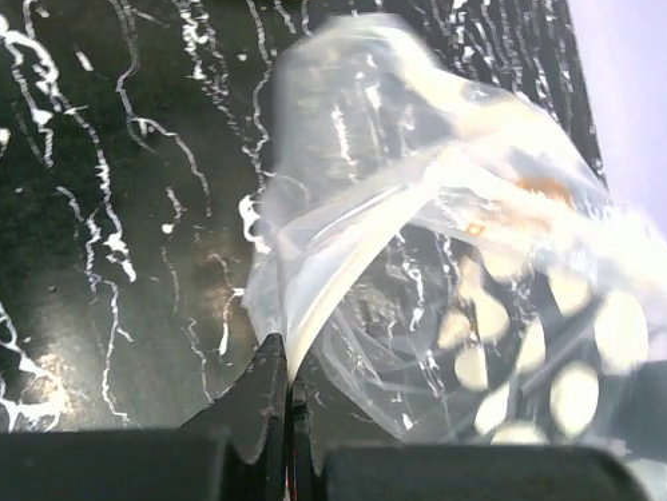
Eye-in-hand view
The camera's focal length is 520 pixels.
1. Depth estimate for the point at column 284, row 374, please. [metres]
0.113 metres.
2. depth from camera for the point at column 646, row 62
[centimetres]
69.2 centimetres.
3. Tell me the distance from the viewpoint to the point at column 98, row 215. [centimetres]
26.1 centimetres.
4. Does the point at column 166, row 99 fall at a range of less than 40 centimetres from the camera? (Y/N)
Y.
